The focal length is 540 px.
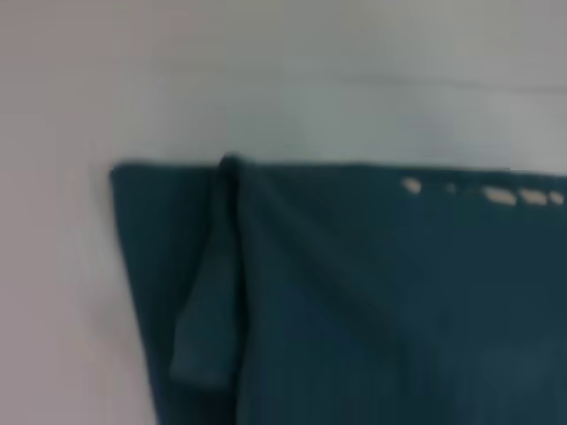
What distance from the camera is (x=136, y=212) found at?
30.2cm

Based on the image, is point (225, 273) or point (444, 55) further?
point (444, 55)

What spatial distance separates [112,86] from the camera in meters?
0.34

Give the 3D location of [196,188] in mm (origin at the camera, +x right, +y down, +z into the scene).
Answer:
(-49, -17, 328)

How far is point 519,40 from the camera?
2.055ft

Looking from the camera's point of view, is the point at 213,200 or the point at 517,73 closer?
the point at 213,200

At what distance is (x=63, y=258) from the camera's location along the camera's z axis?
10.72 inches

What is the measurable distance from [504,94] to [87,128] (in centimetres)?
40.9

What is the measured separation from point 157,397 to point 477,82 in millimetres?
432

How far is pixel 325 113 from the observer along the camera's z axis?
41.5cm

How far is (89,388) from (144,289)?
5.6cm

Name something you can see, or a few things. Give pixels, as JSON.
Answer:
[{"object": "blue shirt", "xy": [372, 302]}]

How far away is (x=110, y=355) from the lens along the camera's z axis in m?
0.26

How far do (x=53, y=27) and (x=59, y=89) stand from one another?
0.179 ft

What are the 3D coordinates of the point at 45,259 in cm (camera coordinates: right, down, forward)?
(-11.4, 2.2, 26.8)

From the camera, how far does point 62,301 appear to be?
0.856ft

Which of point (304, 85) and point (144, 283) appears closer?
point (144, 283)

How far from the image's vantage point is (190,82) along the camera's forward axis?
1.228 feet
